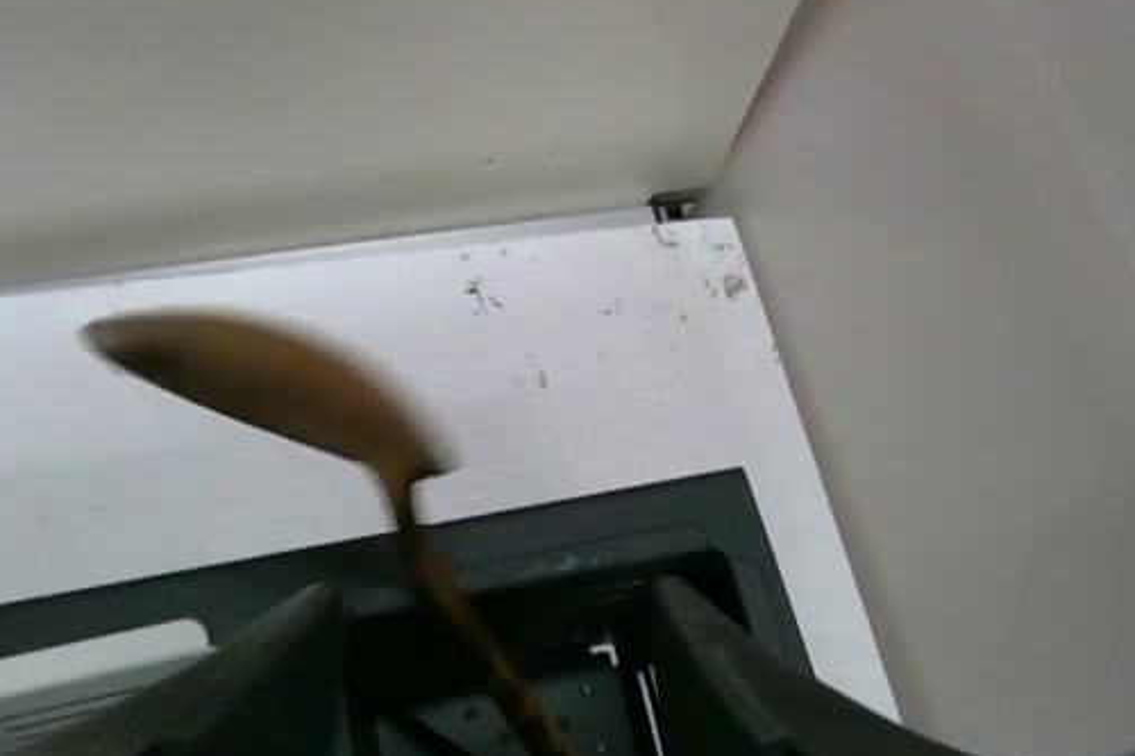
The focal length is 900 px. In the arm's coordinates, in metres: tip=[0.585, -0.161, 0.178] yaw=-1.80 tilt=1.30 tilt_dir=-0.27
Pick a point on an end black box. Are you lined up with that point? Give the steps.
End black box: pixel (570, 543)
Going straight down, the gripper lands at: (483, 648)
Offset right in the picture ≈ 0.016 m
Offset up in the picture ≈ 0.017 m
Picture right, in the arm's axes = (cos(yaw), sin(yaw)) = (cos(-1.80), sin(-1.80)) = (-0.227, -0.974)
Picture up, in the arm's axes = (-sin(yaw), cos(yaw)) = (0.974, -0.227)
Move = offset right × picture right + offset up × picture up = 0.016 × (-0.227, -0.974) + 0.017 × (0.974, -0.227) = (0.013, -0.019) m
Target = tip + move = (0.585, -0.161) + (0.013, -0.019) = (0.598, -0.180) m
Distance to move = √(0.013² + (-0.019)²) = 0.023 m
Lined up (within 0.02 m)? 0.023 ≥ 0.02, so no
